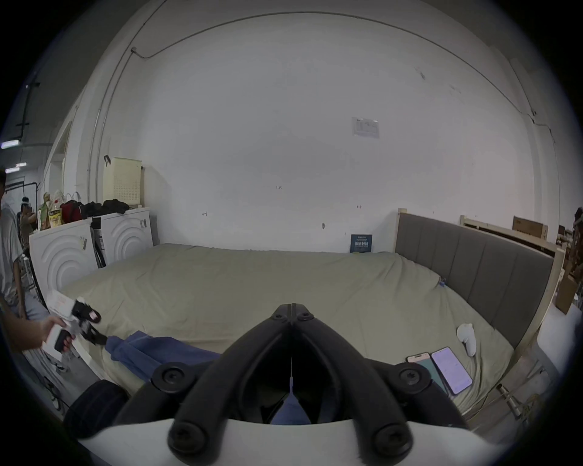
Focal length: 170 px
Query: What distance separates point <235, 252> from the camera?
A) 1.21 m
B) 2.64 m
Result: A) 1.21 m
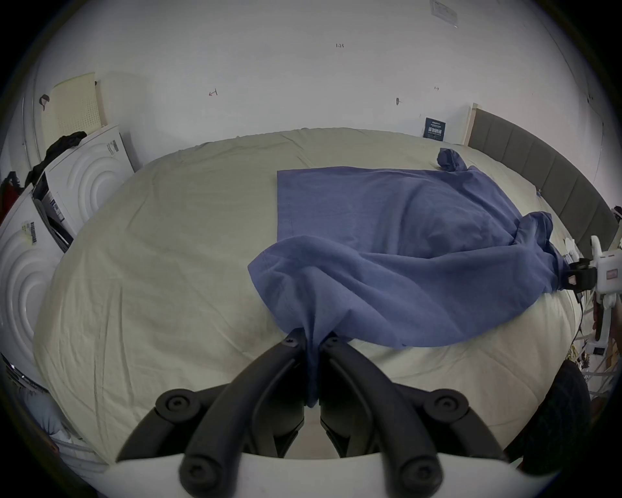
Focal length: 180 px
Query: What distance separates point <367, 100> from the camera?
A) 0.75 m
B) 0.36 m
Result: A) 0.75 m
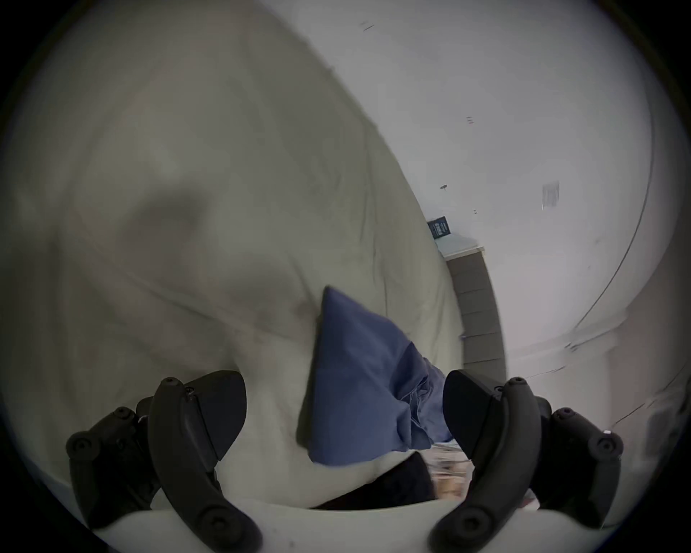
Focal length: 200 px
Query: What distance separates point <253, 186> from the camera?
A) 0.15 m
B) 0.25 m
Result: A) 0.15 m
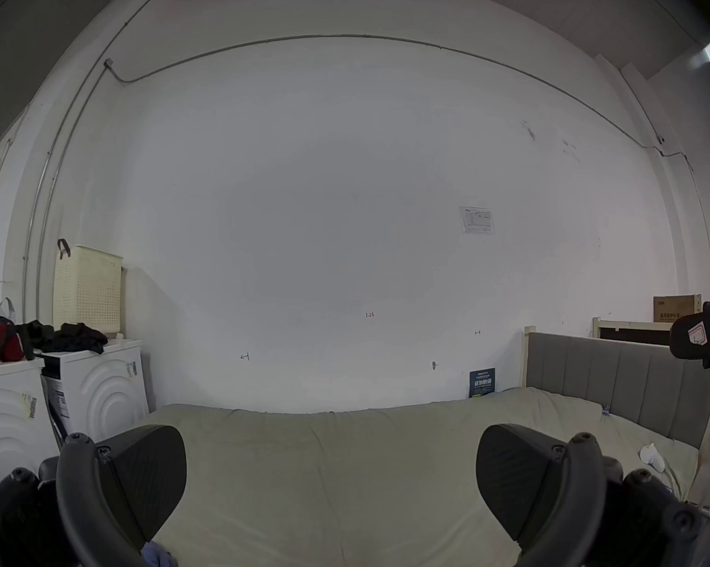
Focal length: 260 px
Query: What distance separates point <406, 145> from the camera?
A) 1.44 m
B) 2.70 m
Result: A) 1.44 m
